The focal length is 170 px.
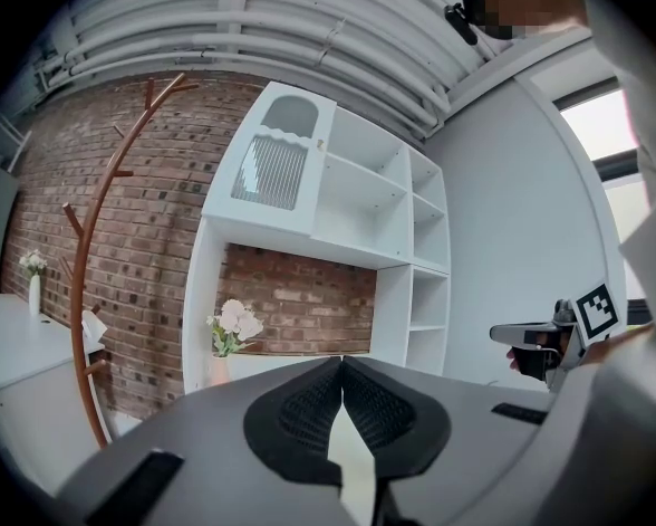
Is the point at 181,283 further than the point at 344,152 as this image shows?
No

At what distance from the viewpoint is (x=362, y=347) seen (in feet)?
2.711

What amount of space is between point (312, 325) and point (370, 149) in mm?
954

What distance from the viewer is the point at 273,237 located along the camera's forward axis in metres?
0.511

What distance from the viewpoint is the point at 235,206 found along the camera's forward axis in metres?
0.410

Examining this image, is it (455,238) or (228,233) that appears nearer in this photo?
(228,233)

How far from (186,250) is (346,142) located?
36.13 inches

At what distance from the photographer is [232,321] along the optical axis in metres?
0.402

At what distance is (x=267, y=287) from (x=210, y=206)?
16.41 inches

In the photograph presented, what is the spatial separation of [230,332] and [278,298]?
0.329 m

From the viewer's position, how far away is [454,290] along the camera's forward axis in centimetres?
94.7

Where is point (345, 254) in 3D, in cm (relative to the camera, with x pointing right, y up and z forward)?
(6.3, 3.3, 61.0)

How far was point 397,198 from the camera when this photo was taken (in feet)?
2.358

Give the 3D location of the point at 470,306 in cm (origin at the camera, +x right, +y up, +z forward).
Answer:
(87.9, -26.4, 82.8)

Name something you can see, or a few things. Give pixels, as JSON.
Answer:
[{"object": "board", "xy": [354, 459]}]

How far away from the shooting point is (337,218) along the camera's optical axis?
2.604 feet

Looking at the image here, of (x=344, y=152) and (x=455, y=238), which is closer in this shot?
(x=344, y=152)

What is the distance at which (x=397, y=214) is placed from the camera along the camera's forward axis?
71.1 cm
